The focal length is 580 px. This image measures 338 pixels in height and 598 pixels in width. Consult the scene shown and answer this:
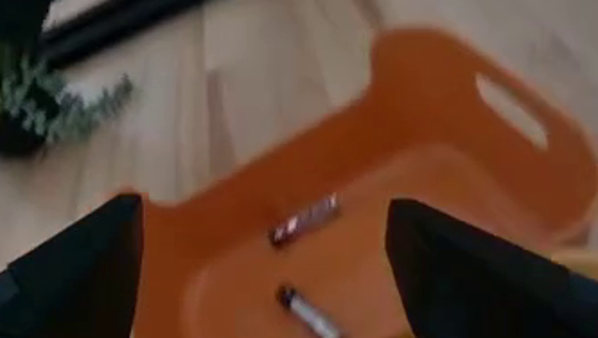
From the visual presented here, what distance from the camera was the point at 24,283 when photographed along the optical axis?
6.7 cm

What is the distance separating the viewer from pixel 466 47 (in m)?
0.271

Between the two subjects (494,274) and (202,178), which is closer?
(494,274)

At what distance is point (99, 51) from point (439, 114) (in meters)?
0.396

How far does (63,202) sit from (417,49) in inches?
11.63

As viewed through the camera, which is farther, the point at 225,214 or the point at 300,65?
the point at 300,65

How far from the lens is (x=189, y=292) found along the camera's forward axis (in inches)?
12.98

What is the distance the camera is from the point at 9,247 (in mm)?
430

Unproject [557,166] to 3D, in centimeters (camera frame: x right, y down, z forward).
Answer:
(10.0, -0.2, 24.6)

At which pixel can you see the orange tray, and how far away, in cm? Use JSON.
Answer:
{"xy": [395, 249], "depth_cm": 10.9}

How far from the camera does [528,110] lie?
24.8 centimetres

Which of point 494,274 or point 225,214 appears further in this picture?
point 225,214

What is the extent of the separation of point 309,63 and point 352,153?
0.420 feet

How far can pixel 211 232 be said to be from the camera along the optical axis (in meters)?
0.328

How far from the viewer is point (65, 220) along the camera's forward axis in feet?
1.396

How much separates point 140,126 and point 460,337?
0.412 m

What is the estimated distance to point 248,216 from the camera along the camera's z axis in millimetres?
330

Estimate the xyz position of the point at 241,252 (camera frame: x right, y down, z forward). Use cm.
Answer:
(-3.4, 4.7, 33.6)
